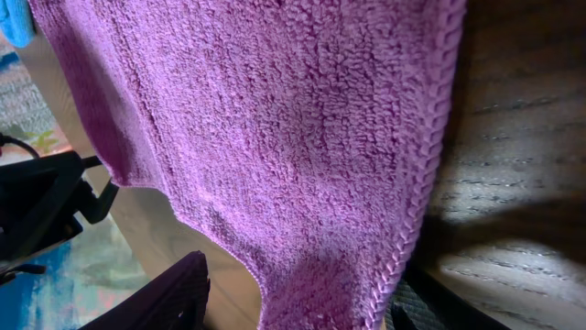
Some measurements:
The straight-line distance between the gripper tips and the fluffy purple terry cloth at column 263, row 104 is 2.2 inches.
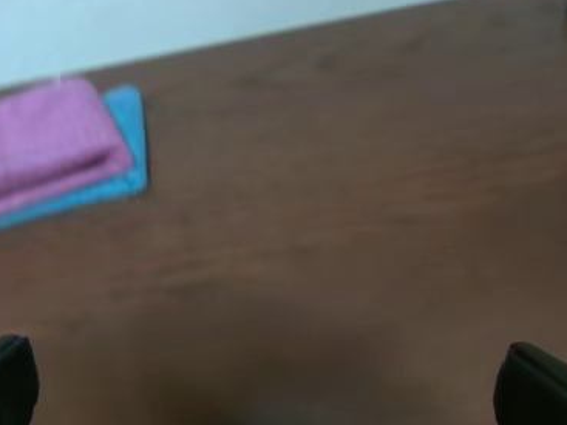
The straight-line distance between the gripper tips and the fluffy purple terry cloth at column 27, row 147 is 13.6 inches.
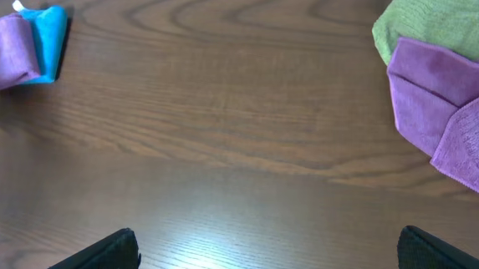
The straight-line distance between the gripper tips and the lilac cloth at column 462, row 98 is 14.1 inches.
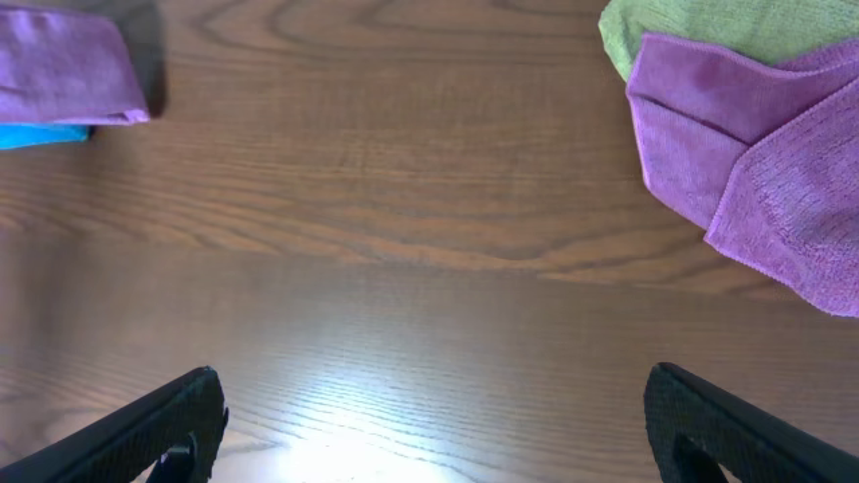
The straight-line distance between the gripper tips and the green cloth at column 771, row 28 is 14.7 inches.
